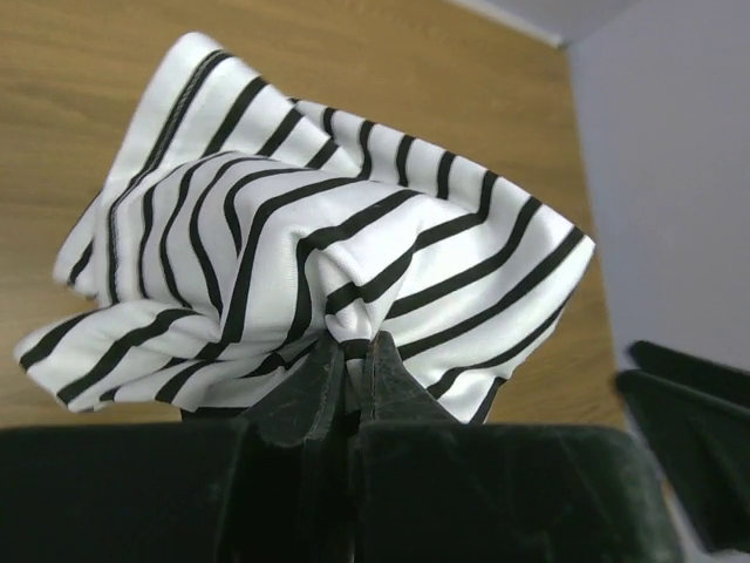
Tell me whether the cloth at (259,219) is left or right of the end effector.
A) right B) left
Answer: B)
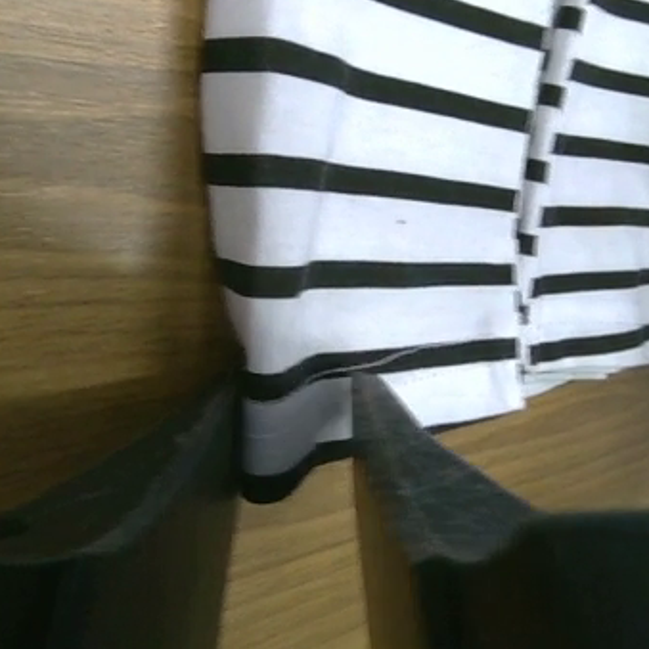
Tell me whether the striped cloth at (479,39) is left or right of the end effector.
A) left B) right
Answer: B)
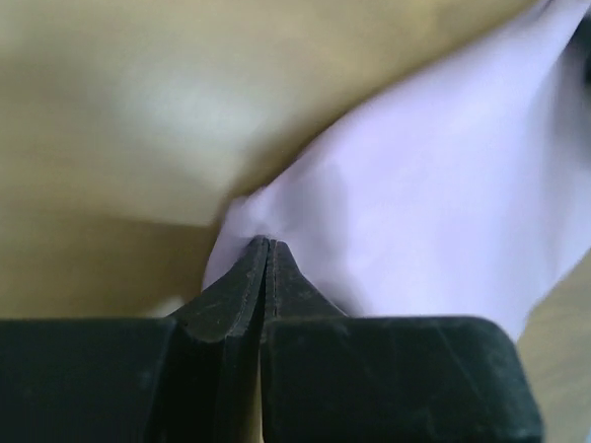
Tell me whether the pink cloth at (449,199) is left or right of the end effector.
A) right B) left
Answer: A)
